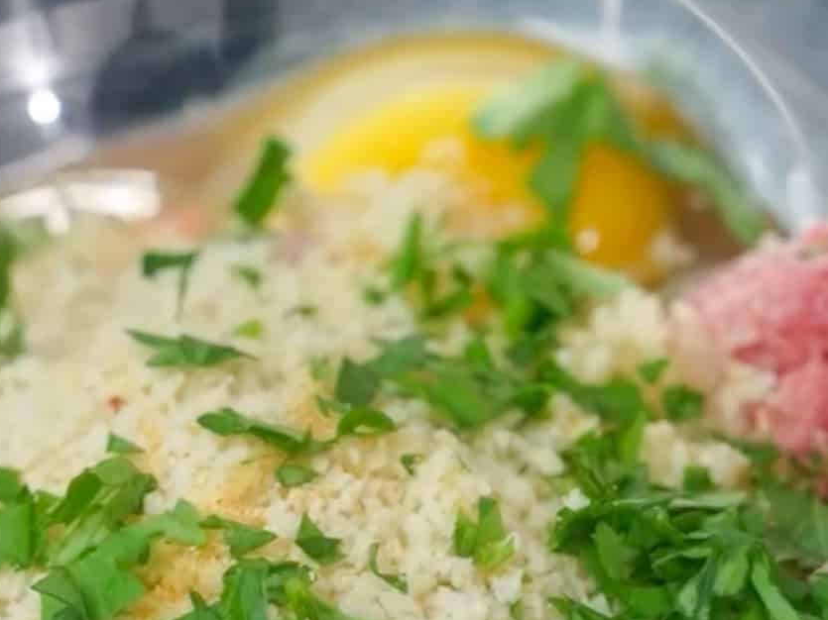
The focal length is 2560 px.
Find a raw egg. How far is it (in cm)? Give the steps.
Pixel: (444, 136)
Opposite edges: (295, 83), (677, 209)
Span in the image = √((677 - 295)² + (209 - 83)²) = 402 px
Real span ≈ 4.9 cm
Depth = focal length · real span / span in the image = 2560 · 4.9 / 402 = 31.2 cm
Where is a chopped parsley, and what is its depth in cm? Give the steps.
Pixel: (602, 118)
Opposite edges: (495, 97), (766, 219)
Span in the image = √((766 - 495)² + (219 - 97)²) = 297 px
Real span ≈ 3.6 cm
Depth = focal length · real span / span in the image = 2560 · 3.6 / 297 = 31.0 cm
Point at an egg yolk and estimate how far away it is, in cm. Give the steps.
Pixel: (502, 175)
Opposite edges: (338, 131), (668, 224)
Span in the image = √((668 - 338)² + (224 - 131)²) = 343 px
Real span ≈ 4.1 cm
Depth = focal length · real span / span in the image = 2560 · 4.1 / 343 = 30.6 cm
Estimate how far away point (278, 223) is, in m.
0.311
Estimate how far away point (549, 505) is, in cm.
25.5
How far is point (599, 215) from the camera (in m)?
0.306
